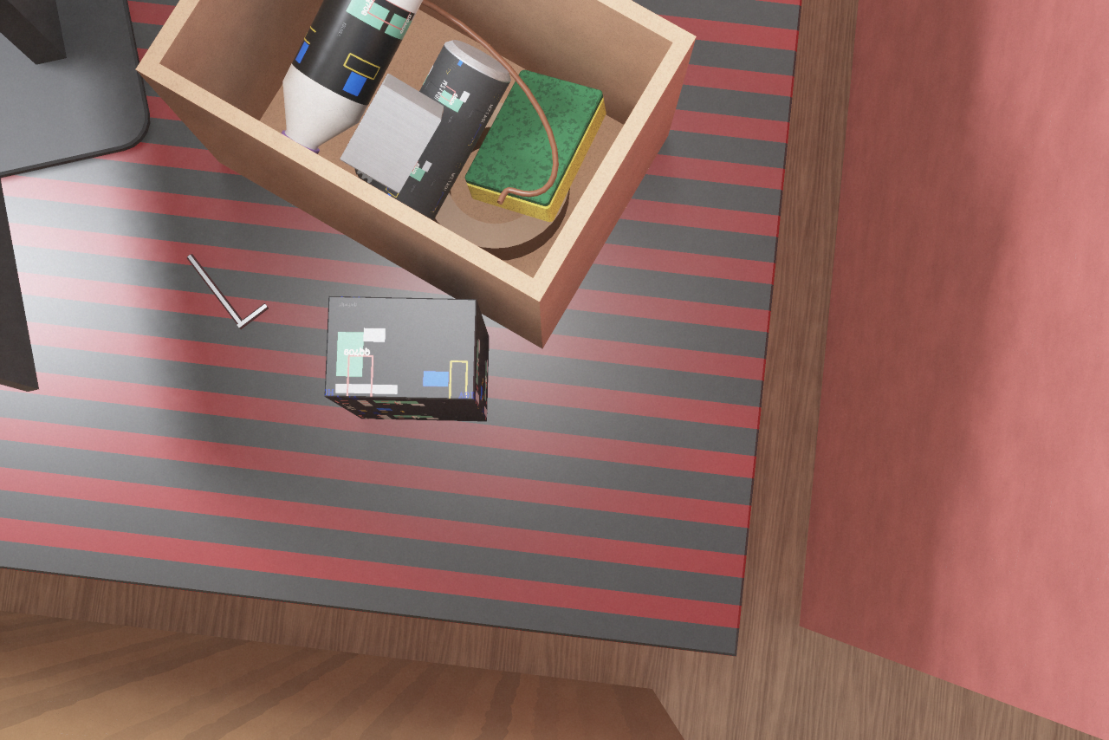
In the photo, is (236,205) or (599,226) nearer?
(599,226)

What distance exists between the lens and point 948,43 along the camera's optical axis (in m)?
1.449

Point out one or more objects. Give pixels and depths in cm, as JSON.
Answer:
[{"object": "can", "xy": [460, 126], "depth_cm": 95.6}, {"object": "box", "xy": [407, 358], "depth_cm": 89.9}]

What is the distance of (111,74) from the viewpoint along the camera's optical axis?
43.01 inches

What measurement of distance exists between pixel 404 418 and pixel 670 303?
8.96 inches

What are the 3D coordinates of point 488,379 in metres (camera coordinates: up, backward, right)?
(-0.008, -1.073, -0.052)

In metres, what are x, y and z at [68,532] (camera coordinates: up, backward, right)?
(-0.126, -1.059, -0.377)

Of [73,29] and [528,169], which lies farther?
[73,29]

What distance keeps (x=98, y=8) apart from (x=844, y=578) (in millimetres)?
1058

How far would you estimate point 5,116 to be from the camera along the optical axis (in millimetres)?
1088

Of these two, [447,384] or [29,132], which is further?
[29,132]

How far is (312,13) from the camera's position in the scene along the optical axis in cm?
107.6

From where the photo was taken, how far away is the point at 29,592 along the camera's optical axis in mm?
1915

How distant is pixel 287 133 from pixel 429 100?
0.118 m

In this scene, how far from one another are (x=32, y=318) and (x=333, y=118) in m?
0.312

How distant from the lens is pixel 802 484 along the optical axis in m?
1.933

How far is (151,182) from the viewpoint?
3.583ft

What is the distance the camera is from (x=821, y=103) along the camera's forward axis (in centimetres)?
200.0
